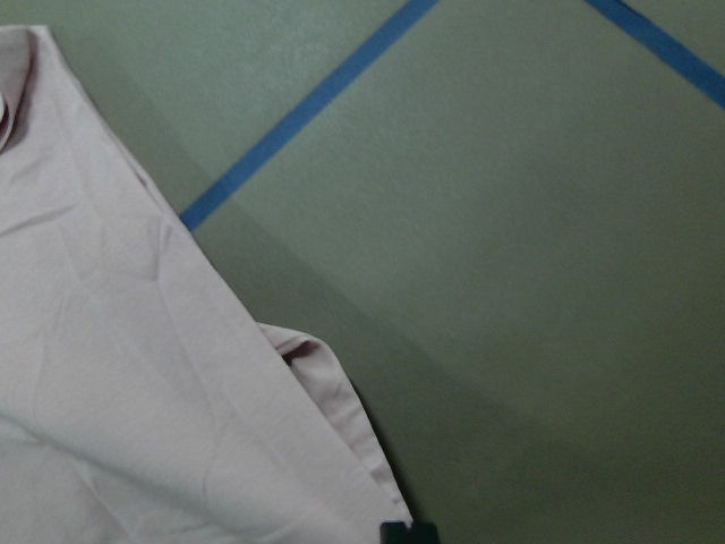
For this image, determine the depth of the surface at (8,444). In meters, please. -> About 0.218 meters from the camera.
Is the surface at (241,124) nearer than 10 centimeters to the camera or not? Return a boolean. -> false
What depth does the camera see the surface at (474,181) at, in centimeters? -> The camera is 21.0 centimeters from the surface at (474,181).
